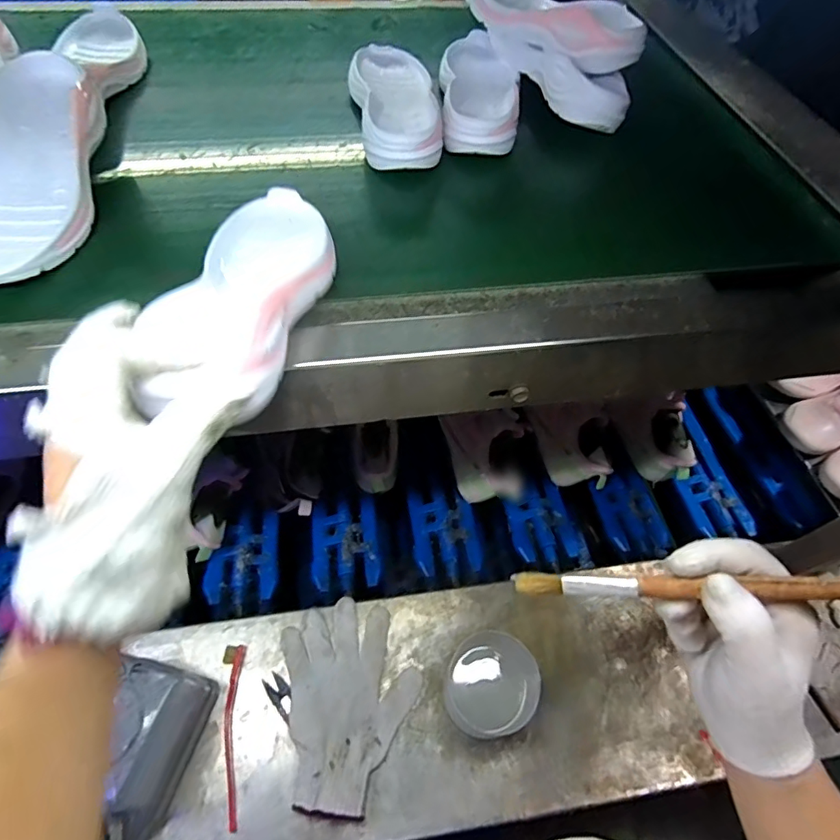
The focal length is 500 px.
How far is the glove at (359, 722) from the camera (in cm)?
55.0
